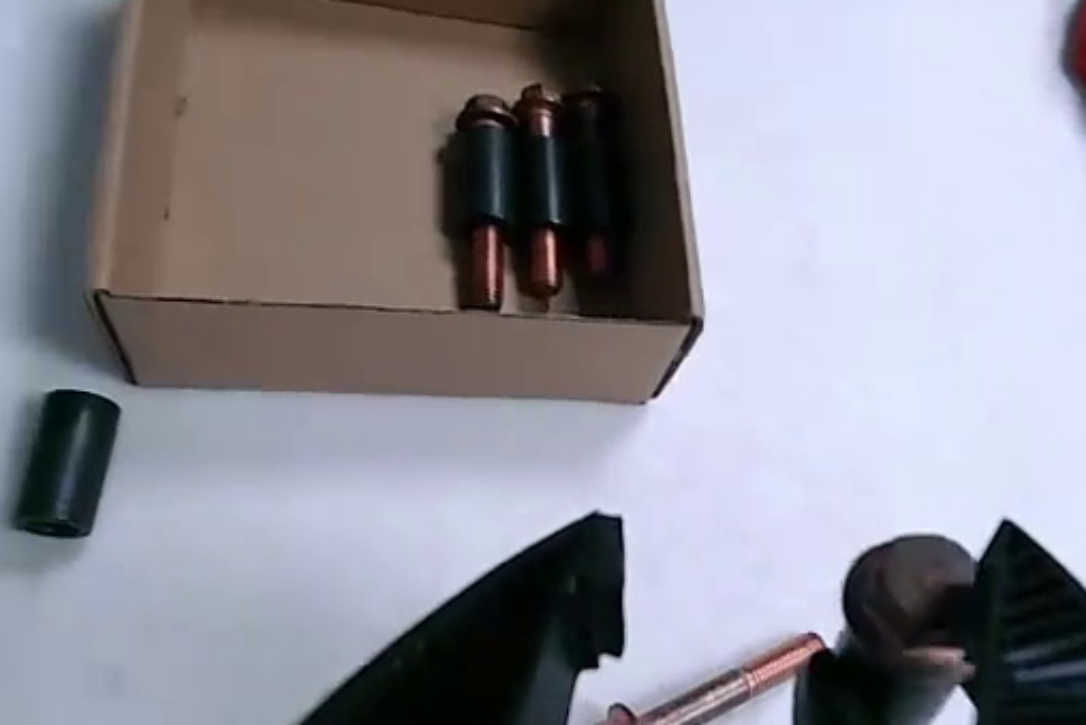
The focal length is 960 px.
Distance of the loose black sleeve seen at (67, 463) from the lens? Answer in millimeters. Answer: roughly 240 millimeters
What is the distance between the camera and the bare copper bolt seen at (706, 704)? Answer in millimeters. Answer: roughly 268 millimeters
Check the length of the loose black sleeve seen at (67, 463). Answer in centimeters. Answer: roughly 3.7 centimeters
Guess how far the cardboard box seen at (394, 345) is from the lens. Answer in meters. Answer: roughly 0.260 meters
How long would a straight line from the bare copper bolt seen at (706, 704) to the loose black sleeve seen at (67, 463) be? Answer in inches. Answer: roughly 6.9 inches
